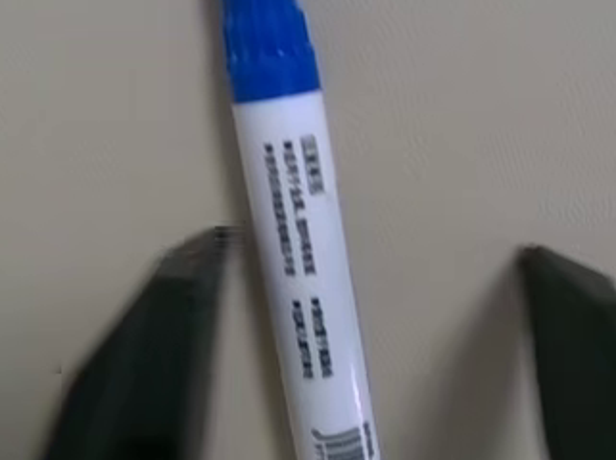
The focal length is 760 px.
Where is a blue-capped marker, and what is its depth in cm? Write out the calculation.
Location: (271, 58)
Opposite edges: (255, 231), (340, 216)
Apparent size = √((340 - 255)² + (231 - 216)²) = 86 px
Physical size ≈ 1.4 cm
Depth = focal length · physical size / apparent size = 760 · 1.4 / 86 = 12.4 cm
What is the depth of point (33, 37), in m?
0.13
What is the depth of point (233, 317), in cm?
14.1
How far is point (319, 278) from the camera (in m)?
0.12
